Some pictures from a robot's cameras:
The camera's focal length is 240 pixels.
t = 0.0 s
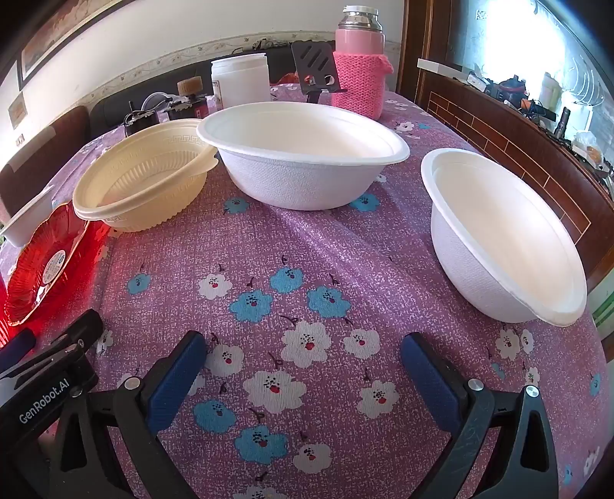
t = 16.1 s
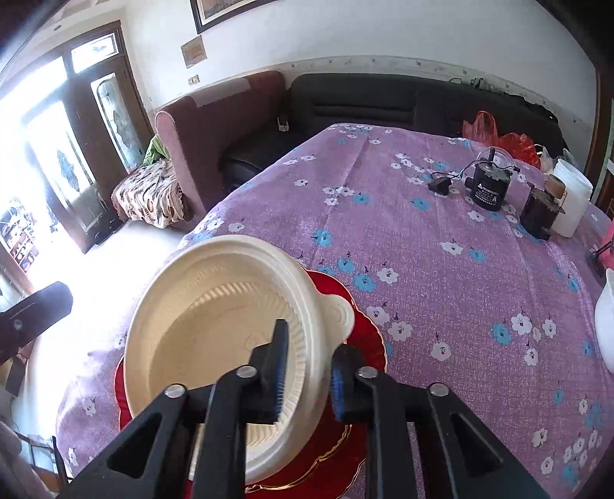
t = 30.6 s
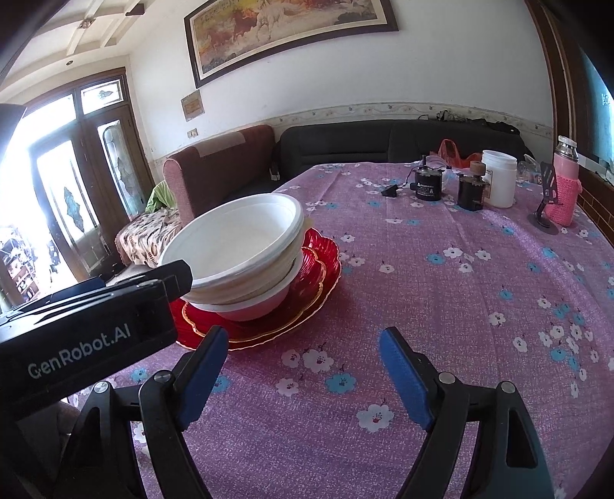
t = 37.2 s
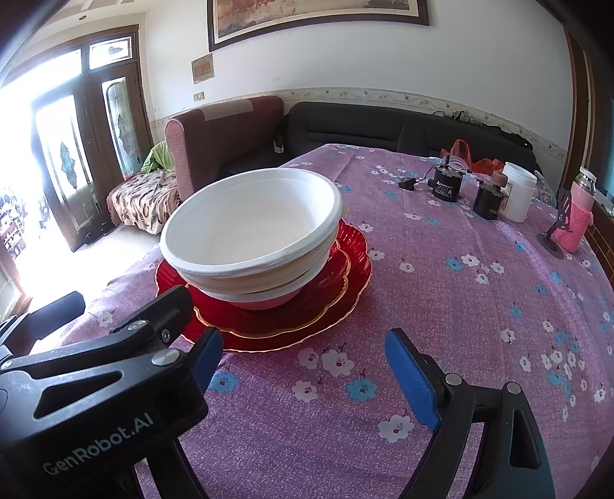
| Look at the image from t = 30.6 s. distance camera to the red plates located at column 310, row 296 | 8.7in |
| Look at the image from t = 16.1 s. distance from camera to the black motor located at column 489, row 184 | 9.4in |
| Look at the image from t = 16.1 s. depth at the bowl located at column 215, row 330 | 6.1in |
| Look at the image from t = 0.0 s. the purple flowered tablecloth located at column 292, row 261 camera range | 5.4in |
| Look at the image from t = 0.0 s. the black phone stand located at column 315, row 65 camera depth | 7.9in |
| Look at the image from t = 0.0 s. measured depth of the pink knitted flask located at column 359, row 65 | 7.9in |
